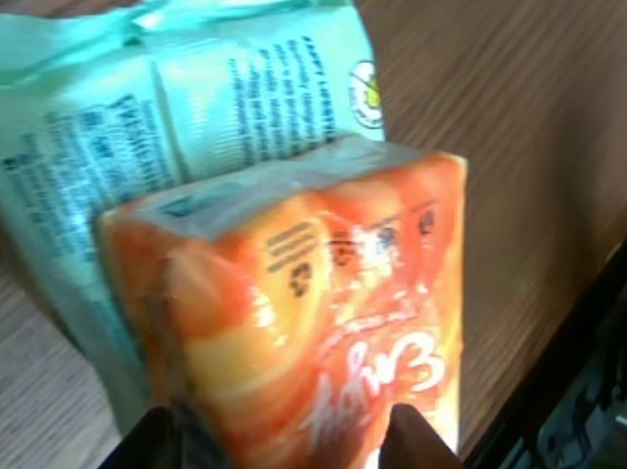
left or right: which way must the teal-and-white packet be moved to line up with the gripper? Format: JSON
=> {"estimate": "right"}
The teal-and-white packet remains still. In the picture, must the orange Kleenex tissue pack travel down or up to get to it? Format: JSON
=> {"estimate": "up"}
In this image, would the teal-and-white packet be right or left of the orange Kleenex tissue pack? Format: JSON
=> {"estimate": "left"}
